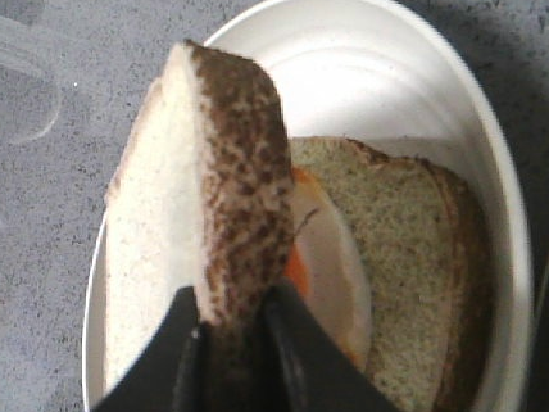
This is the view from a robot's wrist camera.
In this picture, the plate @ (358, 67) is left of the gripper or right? Right
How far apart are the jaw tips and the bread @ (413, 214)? Approx. 6.7 centimeters
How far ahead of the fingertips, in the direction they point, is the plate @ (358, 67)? Approx. 11.3 centimeters
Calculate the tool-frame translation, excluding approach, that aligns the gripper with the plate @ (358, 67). 4.0 centimeters right and 2.5 centimeters up
